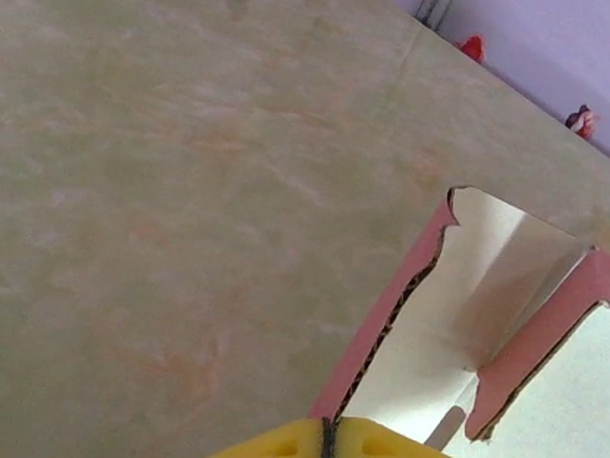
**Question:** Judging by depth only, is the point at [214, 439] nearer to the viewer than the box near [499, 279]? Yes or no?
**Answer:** no

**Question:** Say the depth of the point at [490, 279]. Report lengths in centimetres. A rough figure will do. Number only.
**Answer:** 10

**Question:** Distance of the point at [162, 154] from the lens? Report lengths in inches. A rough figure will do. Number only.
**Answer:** 12

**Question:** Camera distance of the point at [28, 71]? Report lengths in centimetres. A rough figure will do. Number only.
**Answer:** 31

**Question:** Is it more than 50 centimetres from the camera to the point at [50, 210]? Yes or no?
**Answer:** no

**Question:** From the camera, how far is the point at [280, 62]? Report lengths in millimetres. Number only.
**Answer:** 440

